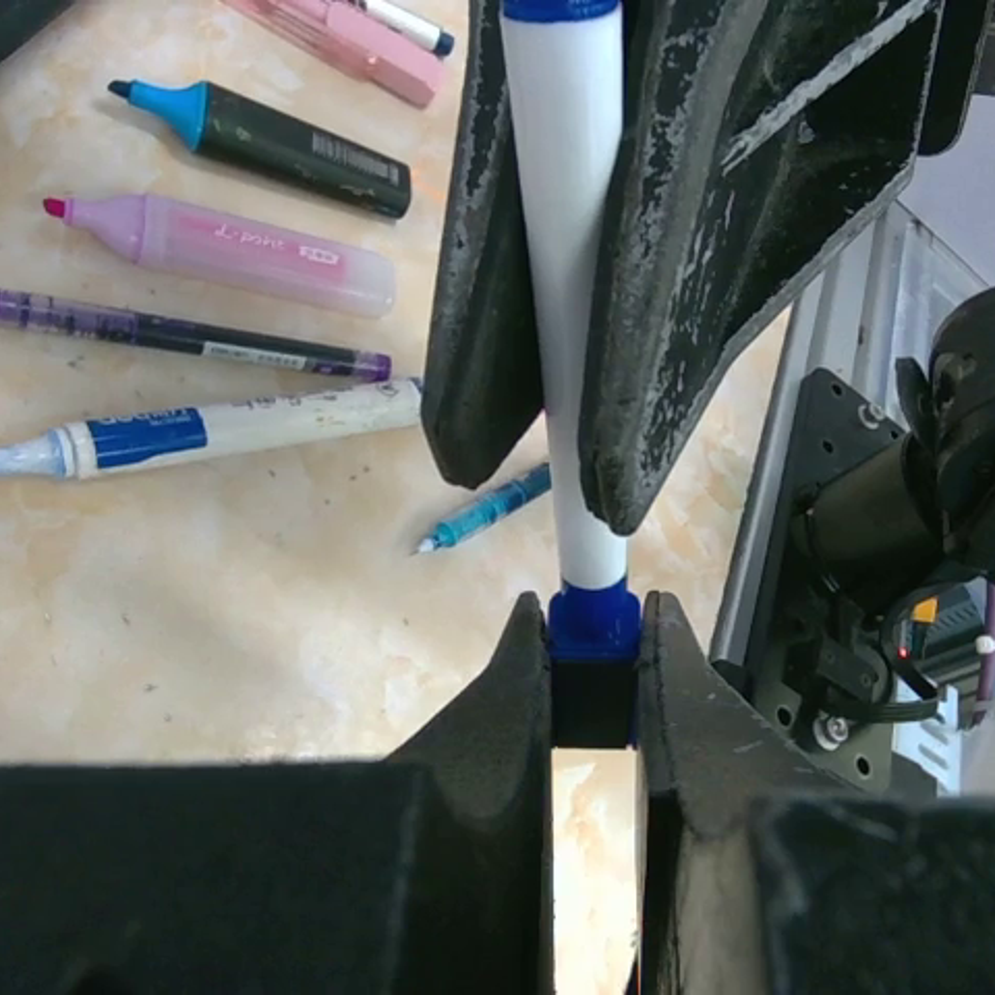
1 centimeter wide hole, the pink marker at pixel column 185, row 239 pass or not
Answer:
nope
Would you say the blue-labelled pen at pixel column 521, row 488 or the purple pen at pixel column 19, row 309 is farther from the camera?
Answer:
blue-labelled pen
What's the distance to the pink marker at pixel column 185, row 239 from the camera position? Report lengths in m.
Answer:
0.265
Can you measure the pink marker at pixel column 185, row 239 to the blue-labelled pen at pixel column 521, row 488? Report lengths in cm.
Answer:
12.8
